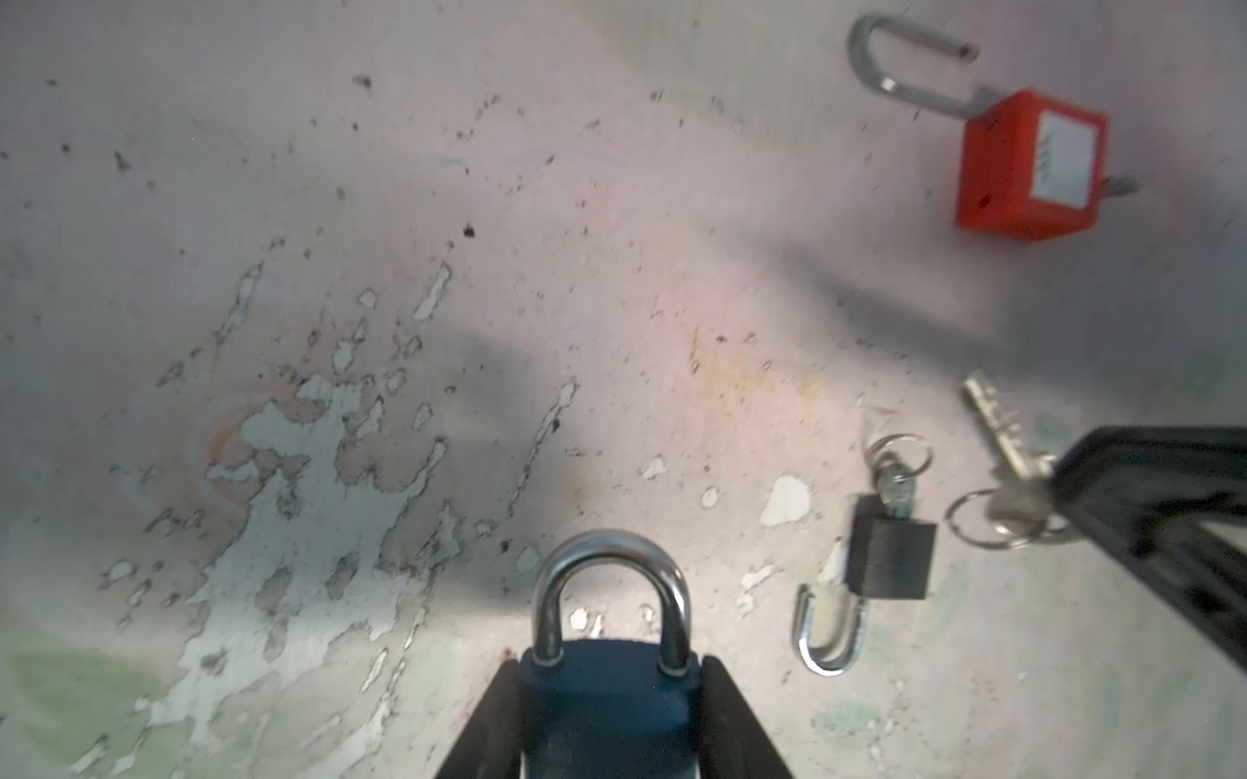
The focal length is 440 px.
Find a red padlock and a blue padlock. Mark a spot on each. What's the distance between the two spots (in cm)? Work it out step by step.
Red padlock: at (1032, 190), depth ~ 15.4 cm
Blue padlock: at (608, 693), depth ~ 8.2 cm
Offset across the image ~ 19.5 cm
Depth offset = 15.4 - 8.2 = 7.2 cm
Total distance = sqrt(offset across the image**2 + depth offset**2) = sqrt(19.5**2 + 7.2**2) = 20.8 cm
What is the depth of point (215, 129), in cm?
10.5
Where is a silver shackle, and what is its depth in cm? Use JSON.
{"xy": [573, 558], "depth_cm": 8.6}
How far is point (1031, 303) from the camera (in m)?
0.189
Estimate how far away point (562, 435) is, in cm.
13.4
